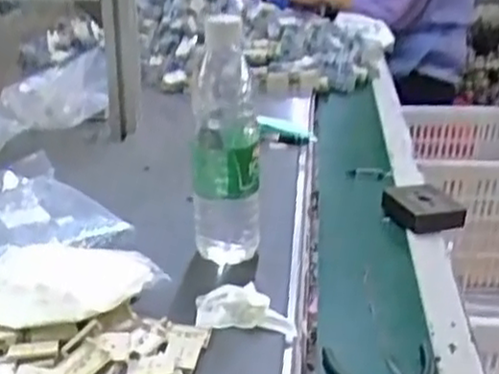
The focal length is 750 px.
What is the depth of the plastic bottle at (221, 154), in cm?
70.4
